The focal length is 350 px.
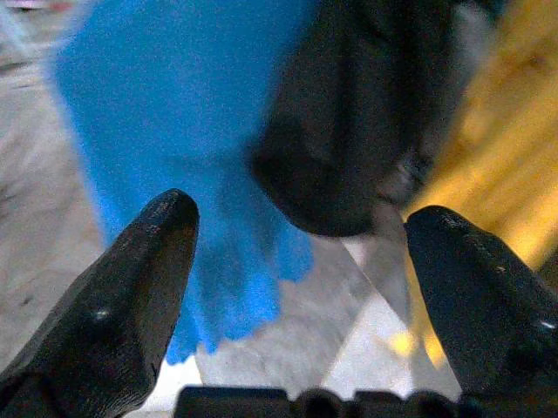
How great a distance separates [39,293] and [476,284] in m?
0.993

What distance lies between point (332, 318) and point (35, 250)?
760 millimetres

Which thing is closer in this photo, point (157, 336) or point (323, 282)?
point (157, 336)

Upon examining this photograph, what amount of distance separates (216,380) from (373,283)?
1.384 ft

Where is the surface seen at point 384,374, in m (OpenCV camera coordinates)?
(0.221, 0.357, 0.737)

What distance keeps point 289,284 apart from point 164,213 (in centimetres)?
81.3

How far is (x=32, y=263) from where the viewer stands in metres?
0.870

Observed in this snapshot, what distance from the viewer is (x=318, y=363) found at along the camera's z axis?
0.750m

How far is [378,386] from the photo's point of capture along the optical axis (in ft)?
2.367

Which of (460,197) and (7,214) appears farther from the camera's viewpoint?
(7,214)

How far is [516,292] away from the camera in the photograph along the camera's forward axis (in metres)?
0.063

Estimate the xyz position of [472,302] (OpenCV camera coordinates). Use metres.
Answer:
(0.040, 0.020, 0.073)

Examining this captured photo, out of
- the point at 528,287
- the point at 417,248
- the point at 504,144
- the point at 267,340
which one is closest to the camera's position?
the point at 528,287

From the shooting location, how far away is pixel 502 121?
0.375m

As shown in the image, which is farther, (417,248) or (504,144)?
(504,144)

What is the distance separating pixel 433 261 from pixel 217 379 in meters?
0.741

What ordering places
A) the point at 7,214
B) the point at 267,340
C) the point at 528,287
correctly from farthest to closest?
1. the point at 7,214
2. the point at 267,340
3. the point at 528,287

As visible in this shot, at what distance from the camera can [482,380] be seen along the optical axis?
70 millimetres

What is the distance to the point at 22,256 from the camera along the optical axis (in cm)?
87.8

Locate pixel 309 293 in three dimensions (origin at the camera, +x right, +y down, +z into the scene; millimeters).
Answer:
(76, 215, 863)

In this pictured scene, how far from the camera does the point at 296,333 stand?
2.606 ft

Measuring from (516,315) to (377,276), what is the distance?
83.2 centimetres

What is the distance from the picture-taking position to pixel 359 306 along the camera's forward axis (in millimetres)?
837
